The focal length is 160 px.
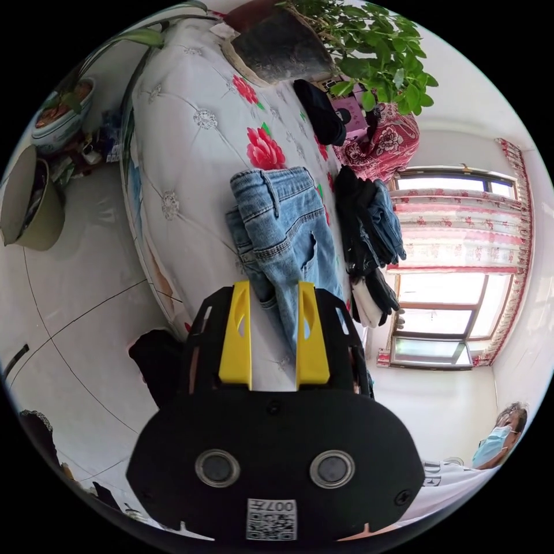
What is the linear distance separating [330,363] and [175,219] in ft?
0.584

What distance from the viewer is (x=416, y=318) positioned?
6.217 ft

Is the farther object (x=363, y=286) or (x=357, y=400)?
(x=363, y=286)

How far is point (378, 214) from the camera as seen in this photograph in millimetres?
451

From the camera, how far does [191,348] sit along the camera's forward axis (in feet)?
0.227

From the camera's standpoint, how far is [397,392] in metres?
1.632

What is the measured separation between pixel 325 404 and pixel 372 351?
2.974 m

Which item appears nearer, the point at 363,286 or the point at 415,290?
the point at 363,286

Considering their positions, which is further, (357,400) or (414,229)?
(414,229)

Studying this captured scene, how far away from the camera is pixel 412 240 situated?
1.386 m

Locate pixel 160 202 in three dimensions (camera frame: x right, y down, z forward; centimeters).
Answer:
(-12.7, -8.5, 13.5)

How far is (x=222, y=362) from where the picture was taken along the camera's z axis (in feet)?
0.214

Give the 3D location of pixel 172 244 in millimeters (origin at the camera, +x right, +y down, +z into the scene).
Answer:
(-113, -39, 149)

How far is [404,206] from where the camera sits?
122.8 cm

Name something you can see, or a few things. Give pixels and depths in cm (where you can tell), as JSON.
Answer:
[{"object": "jeans", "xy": [283, 236]}, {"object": "bed", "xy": [190, 150], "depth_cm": 11.9}, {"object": "window", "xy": [450, 288]}, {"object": "potted plant", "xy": [369, 46]}, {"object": "red floral cushion", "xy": [384, 141]}]

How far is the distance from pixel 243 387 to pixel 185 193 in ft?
0.555

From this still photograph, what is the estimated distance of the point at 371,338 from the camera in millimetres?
2232

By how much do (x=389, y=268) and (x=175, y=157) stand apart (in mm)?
2080
